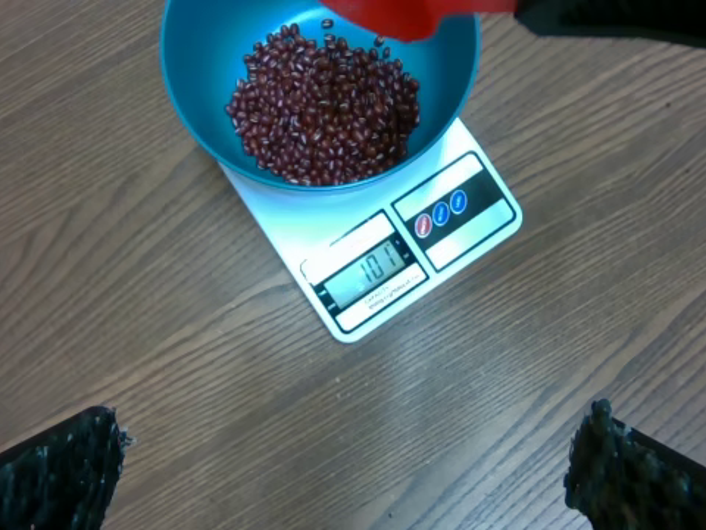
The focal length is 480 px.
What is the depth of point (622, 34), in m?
0.141
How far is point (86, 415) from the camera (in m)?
0.086
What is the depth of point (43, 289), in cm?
33.4
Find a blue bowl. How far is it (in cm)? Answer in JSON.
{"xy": [214, 28], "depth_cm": 28.5}
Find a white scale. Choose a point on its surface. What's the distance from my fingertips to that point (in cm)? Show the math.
Where the fingertips would meet: at (350, 435), depth ≈ 9.5 cm
White scale: at (374, 242), depth ≈ 31.5 cm
Forward = object depth - fingertip depth = 31.5 - 9.5 = 22.0 cm
Right of the fingertips ≈ 1.3 cm
Down from the fingertips ≈ -5.0 cm
Straight-line distance = sqrt(forward^2 + right^2 + down^2) = sqrt(22.0^2 + 1.3^2 + (-5.0)^2) = 22.6 cm
